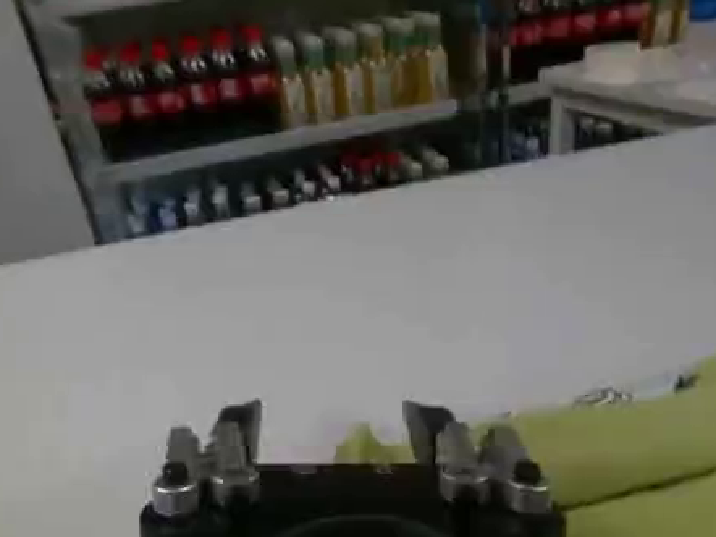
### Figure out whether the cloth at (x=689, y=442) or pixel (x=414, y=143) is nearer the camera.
cloth at (x=689, y=442)

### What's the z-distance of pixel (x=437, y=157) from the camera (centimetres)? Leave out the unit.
147.2

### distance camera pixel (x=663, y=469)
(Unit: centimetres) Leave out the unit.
25.1

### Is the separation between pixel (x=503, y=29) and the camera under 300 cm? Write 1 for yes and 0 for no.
1

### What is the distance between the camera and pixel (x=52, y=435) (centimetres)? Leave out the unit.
31.5

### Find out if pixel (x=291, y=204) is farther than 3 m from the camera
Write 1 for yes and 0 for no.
0

